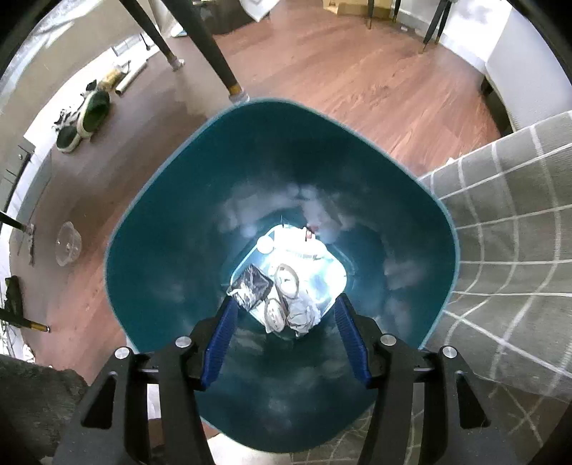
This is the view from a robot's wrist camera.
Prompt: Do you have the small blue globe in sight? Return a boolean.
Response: False

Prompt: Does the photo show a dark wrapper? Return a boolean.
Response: True

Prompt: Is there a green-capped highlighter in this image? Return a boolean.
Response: False

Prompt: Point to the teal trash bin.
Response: (x=150, y=229)

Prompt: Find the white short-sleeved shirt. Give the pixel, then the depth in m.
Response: No white short-sleeved shirt in view

